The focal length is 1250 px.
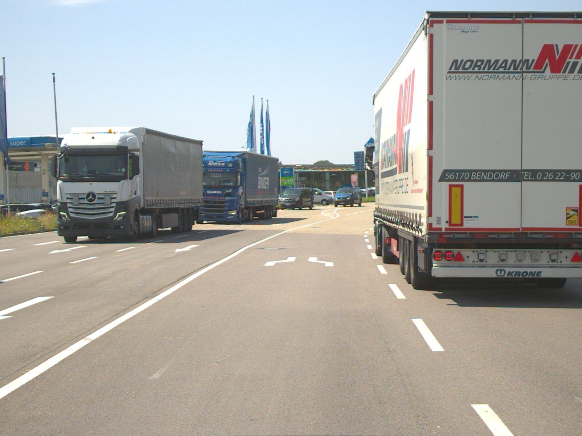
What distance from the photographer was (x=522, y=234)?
16.2 meters

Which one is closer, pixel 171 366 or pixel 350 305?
pixel 171 366

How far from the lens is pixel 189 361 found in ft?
37.3

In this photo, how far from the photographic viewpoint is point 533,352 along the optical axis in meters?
12.0

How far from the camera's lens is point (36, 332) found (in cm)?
1376

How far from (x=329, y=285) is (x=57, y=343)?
28.1 feet

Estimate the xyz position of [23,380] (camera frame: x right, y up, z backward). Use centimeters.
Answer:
(-217, -130, -1010)

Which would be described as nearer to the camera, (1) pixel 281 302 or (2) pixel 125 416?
(2) pixel 125 416

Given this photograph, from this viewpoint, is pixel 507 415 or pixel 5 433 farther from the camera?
pixel 507 415

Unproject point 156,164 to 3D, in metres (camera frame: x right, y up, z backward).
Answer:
(-4.77, 1.89, -44.17)

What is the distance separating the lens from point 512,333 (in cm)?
1357

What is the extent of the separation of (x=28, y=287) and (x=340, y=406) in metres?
12.6

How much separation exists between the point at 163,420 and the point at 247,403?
904 mm

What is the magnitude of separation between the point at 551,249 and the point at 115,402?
424 inches

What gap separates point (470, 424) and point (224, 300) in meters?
9.58

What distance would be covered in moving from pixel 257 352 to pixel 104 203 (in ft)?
99.2

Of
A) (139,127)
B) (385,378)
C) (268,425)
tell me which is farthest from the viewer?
(139,127)

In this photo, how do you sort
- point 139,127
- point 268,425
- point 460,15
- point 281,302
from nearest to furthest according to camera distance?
point 268,425 → point 460,15 → point 281,302 → point 139,127

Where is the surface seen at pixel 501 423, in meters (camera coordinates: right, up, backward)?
(1.43, -1.39, -8.47)

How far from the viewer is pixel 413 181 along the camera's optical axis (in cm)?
2028

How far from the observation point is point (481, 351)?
40.1ft

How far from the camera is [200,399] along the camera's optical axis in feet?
30.7

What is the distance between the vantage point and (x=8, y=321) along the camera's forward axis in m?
15.2
